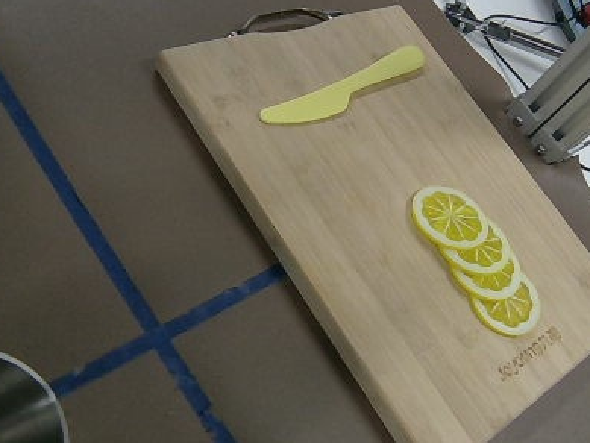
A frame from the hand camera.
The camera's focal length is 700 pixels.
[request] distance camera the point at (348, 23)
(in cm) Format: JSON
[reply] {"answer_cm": 57.2}
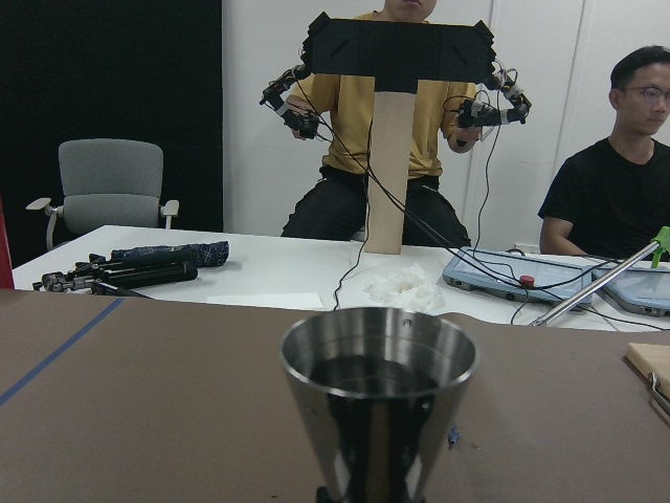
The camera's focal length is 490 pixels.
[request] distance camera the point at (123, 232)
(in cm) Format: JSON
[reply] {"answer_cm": 128.7}
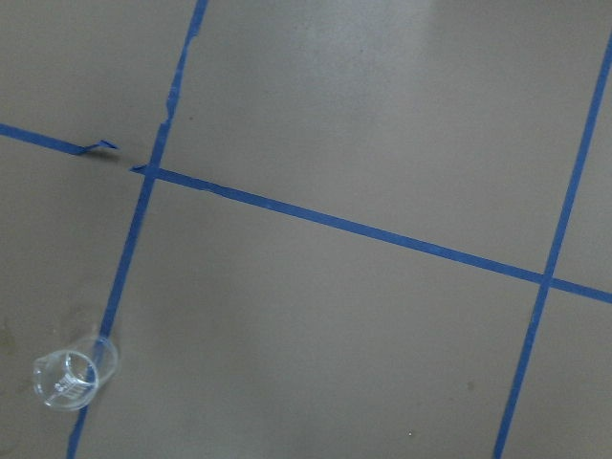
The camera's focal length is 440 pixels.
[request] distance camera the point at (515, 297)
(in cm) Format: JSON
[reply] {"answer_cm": 44.3}
